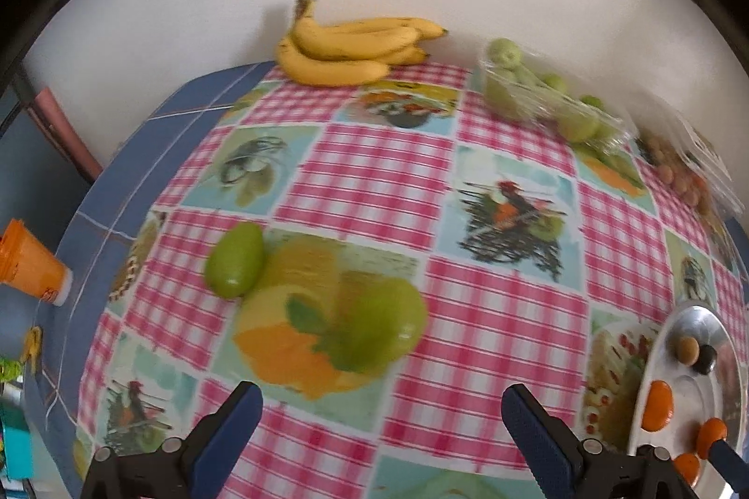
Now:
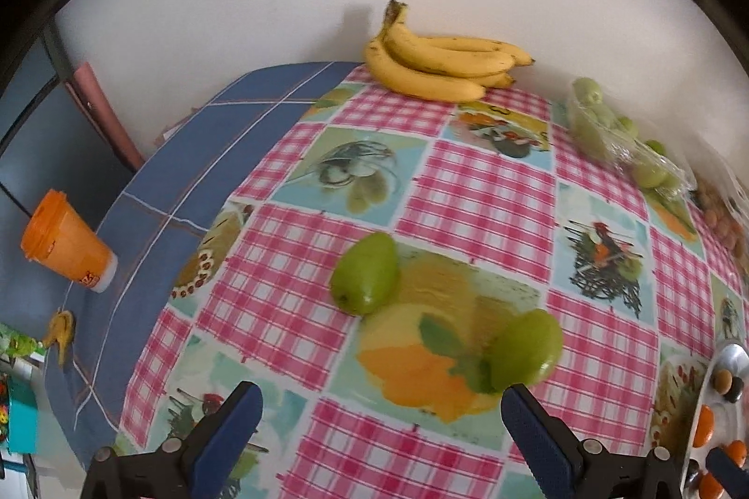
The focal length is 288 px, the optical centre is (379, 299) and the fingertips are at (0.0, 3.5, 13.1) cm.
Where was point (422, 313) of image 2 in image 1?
[288, 294]
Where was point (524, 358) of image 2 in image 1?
[374, 330]
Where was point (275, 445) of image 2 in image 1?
[176, 423]
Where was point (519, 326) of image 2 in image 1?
[365, 296]
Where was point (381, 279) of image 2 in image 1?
[242, 264]
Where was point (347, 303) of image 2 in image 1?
[216, 289]
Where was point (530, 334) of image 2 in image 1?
[379, 303]
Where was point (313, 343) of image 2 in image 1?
[201, 329]
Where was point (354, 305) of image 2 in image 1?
[221, 291]
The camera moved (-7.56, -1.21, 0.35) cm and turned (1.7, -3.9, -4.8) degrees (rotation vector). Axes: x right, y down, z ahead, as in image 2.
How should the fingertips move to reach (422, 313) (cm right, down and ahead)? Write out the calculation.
In image 1: (288, 294)
Lens distortion: small
With the camera's turn undone = (288, 294) rotated by (-1.7, 3.9, 4.8) degrees = (310, 296)
Shift in x = 310 - 422 = -112 px
Pixels from centre = 310 - 379 = -69 px
Depth = (focal length × move right - pixels from centre × move ahead) / shift = (288 × (-7.56) - (-69) × 0.35) / (-112) = (-2177.28 - (-24.15)) / (-112) = -2153.13 / (-112) = 19.2 cm
Right of the camera = (x - centre x) × depth / focal length = (422 - 379) × 19.2 / 288 = 2.9 cm
Down from the camera = (y - centre y) × depth / focal length = (313 - 299) × 19.2 / 288 = 0.9 cm
Offset = (right, down, depth) - fingertips = (2.9, 0.9, 19.2) - (0.0, 3.5, 13.1) = (2.9, -2.6, 6.1) cm
Would closing now pinch that exact spot? no
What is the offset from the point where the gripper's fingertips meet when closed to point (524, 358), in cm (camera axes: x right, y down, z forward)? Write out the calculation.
In image 1: (374, 330)
Lens distortion: too large to triangulate
Estimated depth ≈ 14.2 cm
Right of the camera ≈ 7.9 cm
Down from the camera ≈ 3.2 cm
Offset = (right, down, depth) - fingertips = (7.9, 3.2, 14.2) - (0.0, 3.5, 13.1) = (7.9, -0.3, 1.1) cm
Would closing now pinch that exact spot? no
